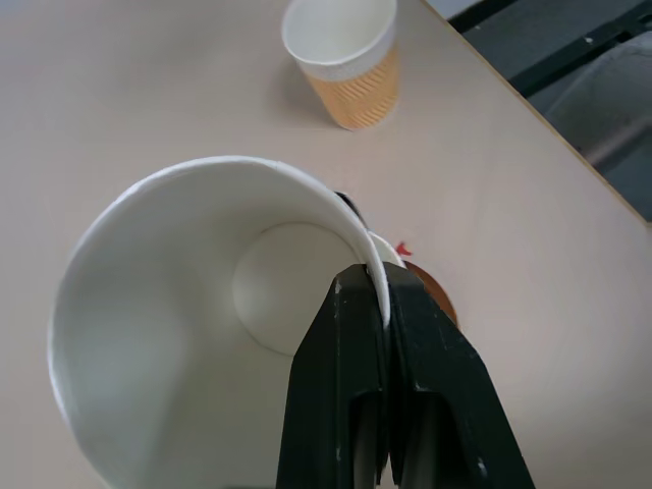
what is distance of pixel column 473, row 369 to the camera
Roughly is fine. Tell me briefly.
Looking through the camera, pixel column 473, row 369 is about 6 centimeters away.
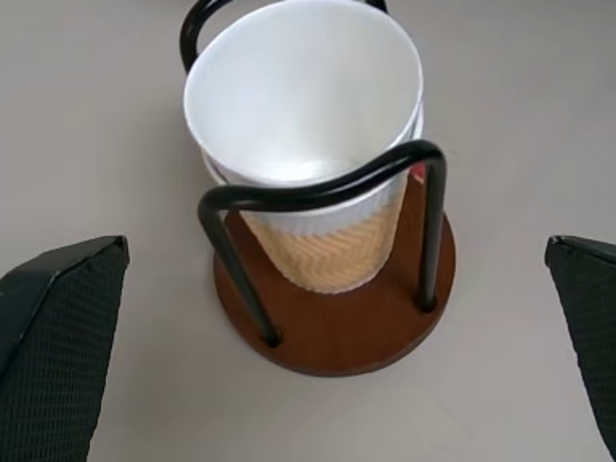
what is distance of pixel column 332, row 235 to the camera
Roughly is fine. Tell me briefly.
Looking through the camera, pixel column 332, row 235 is about 20 centimeters away.
